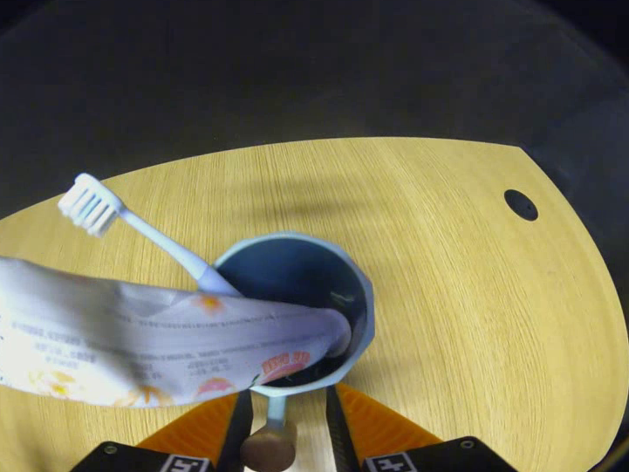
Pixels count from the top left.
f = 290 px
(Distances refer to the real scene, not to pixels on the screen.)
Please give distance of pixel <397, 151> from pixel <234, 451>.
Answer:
0.363 metres.
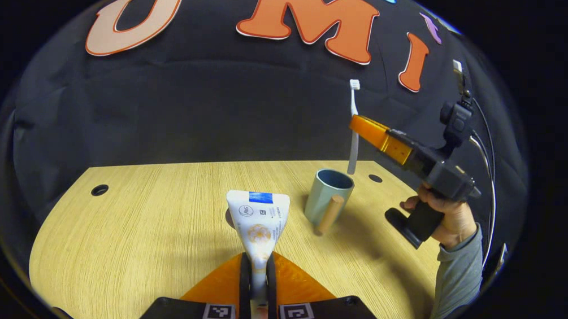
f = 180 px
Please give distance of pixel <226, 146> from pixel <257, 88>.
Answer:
0.208 metres.
